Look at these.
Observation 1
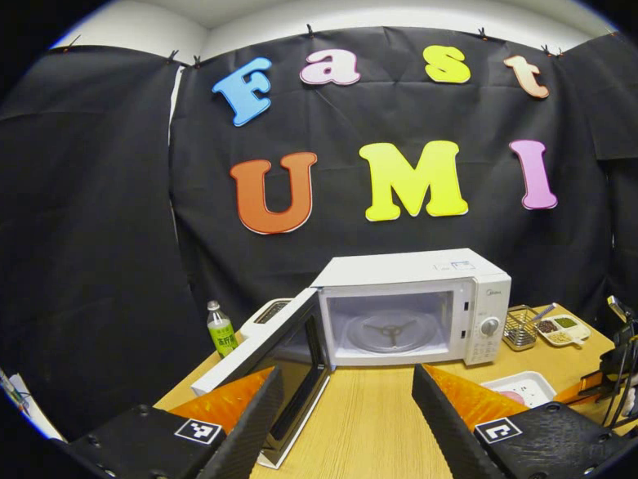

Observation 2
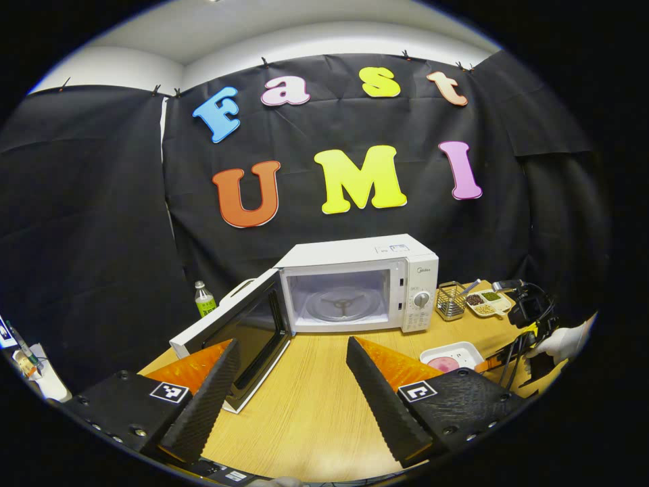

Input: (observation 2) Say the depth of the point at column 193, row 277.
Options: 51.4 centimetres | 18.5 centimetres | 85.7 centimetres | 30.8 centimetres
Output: 85.7 centimetres
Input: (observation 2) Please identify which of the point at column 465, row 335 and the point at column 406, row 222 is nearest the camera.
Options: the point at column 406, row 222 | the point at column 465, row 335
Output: the point at column 465, row 335
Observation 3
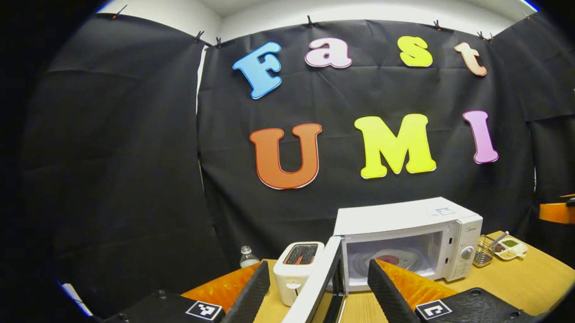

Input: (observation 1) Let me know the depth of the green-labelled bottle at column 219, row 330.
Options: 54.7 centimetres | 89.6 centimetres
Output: 54.7 centimetres
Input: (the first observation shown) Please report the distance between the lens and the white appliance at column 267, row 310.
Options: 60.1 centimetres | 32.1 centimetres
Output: 60.1 centimetres
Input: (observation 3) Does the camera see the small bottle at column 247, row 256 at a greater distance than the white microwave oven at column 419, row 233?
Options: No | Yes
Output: Yes
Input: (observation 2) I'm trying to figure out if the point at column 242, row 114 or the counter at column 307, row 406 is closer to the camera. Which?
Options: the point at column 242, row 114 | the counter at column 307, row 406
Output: the counter at column 307, row 406
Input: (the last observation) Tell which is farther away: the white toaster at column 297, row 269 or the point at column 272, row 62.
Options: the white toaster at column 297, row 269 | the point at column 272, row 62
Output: the point at column 272, row 62
